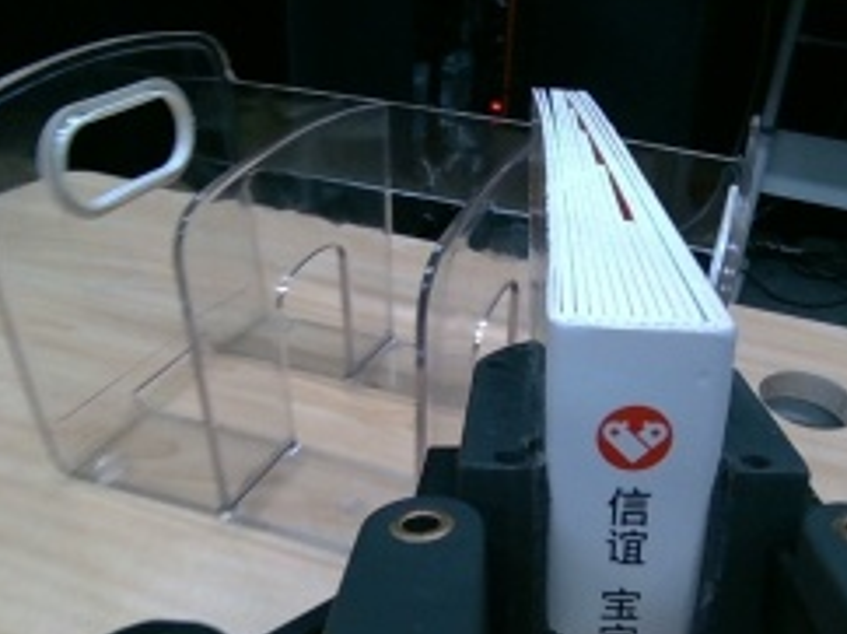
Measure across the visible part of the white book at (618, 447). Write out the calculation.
Physical span ≈ 1.7 cm
Edges: (549, 448), (720, 447)
Span in the image = sqrt((720 - 549)^2 + (448 - 447)^2) = 171 px
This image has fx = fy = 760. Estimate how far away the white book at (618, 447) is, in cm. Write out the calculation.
Depth = focal length * physical span / span in the image = 760 * 1.7 / 171 = 7.6 cm
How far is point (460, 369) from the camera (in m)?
0.256
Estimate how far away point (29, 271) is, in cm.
26.7
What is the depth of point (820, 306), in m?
1.778
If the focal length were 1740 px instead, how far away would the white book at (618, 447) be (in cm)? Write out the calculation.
Depth = focal length * physical span / span in the image = 1740 * 1.7 / 171 = 17.3 cm
